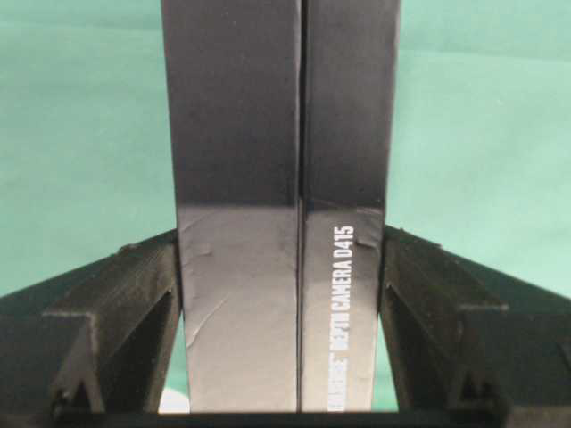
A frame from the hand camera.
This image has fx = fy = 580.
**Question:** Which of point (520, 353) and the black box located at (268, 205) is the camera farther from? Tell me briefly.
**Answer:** the black box located at (268, 205)

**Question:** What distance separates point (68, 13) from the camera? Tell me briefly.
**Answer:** Point (68, 13) sits about 27.9 cm away.

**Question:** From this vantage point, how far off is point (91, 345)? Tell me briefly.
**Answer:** I'd say 9.3 cm.

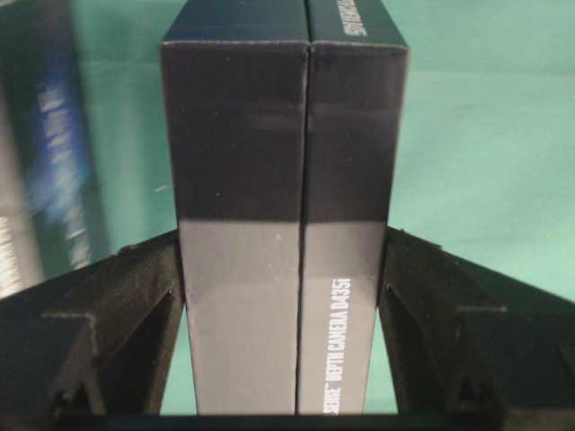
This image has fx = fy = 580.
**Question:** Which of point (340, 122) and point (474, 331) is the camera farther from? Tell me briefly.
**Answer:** point (340, 122)

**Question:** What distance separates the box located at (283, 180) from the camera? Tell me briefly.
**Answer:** The box located at (283, 180) sits about 12.6 cm away.

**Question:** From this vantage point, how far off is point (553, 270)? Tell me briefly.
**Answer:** I'd say 31.2 cm.

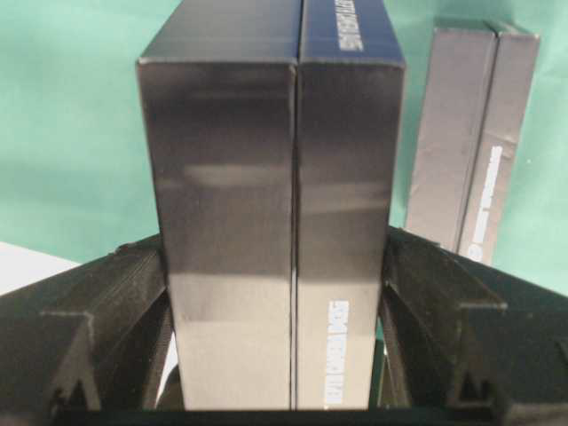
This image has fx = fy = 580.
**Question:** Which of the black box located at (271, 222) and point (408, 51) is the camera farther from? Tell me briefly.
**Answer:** point (408, 51)

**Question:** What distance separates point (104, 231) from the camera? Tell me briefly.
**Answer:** Point (104, 231) sits about 50.3 cm away.

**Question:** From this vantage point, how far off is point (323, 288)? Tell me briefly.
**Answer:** I'd say 13.1 cm.

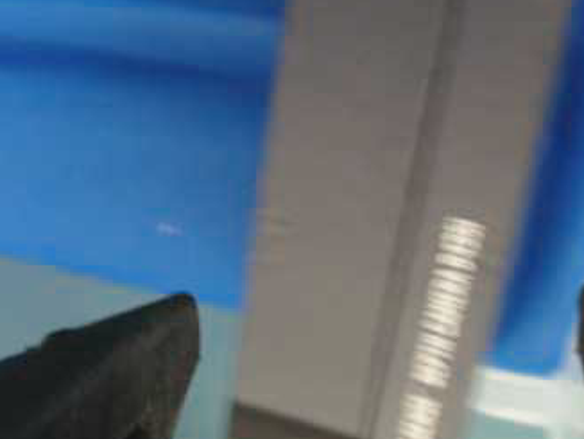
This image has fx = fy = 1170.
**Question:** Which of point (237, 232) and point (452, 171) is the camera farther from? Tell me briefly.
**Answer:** point (237, 232)

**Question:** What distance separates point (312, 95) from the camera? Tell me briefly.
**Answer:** Point (312, 95) sits about 22.5 cm away.

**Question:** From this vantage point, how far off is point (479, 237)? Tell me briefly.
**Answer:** I'd say 22.8 cm.

